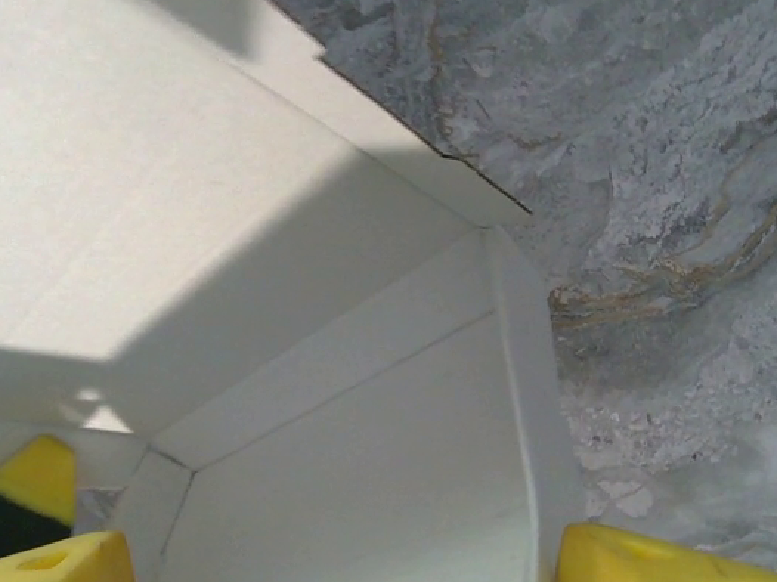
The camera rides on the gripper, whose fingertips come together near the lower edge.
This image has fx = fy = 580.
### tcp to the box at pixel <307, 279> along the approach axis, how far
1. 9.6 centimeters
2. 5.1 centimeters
1.

